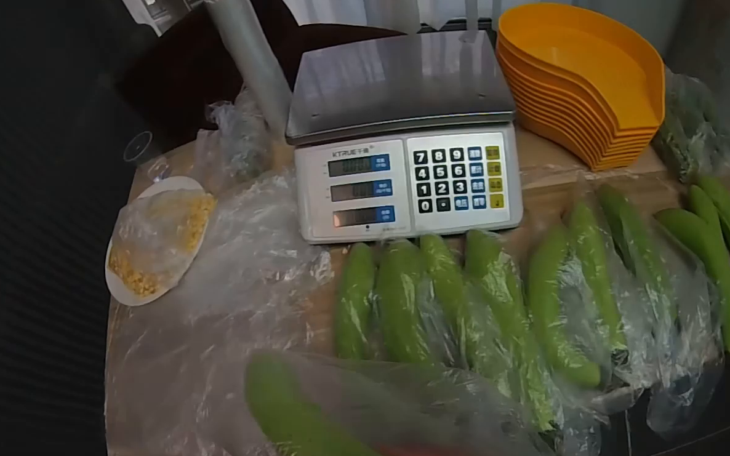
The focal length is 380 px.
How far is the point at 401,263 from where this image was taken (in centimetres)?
43.5

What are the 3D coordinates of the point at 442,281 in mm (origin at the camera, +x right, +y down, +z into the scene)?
(85, 58, 412)

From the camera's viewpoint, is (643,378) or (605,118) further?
(605,118)

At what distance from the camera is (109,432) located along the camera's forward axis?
0.438 m

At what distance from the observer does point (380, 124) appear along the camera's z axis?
1.499 ft

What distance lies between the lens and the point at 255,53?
1.578ft

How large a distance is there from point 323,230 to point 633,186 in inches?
18.21

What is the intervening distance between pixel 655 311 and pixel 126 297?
2.519ft

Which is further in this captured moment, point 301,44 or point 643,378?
point 301,44

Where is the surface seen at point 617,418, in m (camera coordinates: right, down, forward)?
(0.718, 0.517, 0.796)

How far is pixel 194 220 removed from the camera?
56.0 cm

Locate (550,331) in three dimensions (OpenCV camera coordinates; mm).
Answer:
(192, 103, 348)

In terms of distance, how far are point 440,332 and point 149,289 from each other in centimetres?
44.6

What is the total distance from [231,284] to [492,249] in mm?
354

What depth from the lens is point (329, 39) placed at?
174.7cm

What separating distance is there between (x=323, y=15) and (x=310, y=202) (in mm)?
1721

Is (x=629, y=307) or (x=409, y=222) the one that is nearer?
(x=629, y=307)

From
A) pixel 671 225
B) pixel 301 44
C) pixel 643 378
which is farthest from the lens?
pixel 301 44

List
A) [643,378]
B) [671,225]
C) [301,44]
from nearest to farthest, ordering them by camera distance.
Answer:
1. [643,378]
2. [671,225]
3. [301,44]

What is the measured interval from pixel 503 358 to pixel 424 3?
6.427 ft

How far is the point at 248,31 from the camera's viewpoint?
1.467 ft

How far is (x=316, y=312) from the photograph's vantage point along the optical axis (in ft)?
1.539

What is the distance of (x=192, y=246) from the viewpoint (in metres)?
0.547
